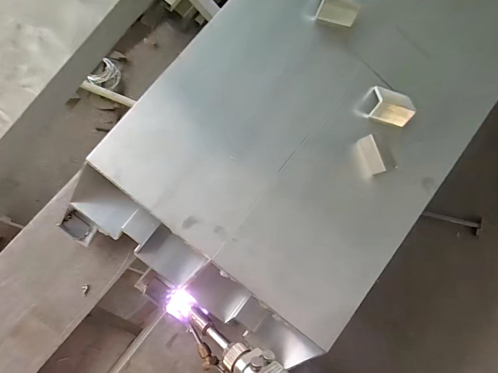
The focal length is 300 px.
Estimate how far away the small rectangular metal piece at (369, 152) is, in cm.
31.4
